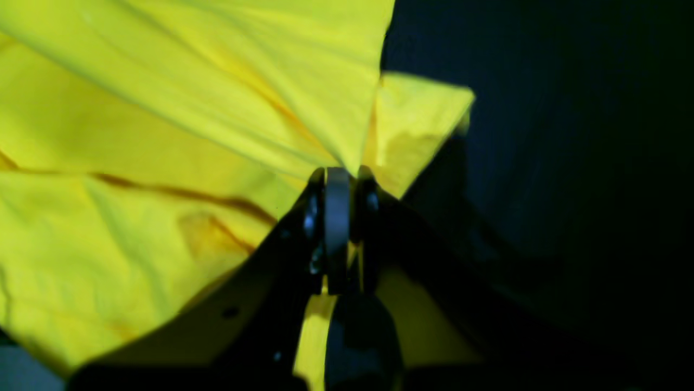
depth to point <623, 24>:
19 cm
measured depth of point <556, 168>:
18 cm
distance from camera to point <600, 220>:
18 cm
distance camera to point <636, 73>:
19 cm
